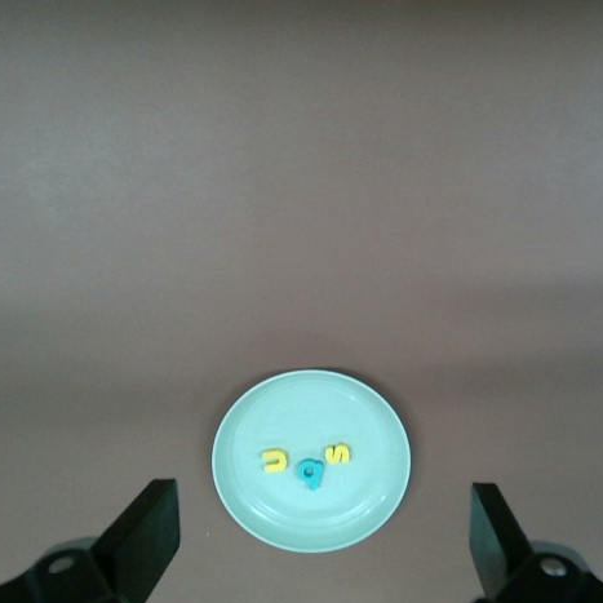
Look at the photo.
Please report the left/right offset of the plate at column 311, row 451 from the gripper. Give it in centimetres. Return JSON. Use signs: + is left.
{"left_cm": 3.8}
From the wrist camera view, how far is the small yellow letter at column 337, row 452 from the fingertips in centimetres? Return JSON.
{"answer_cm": 35.7}
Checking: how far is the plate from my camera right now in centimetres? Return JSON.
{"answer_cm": 51.7}
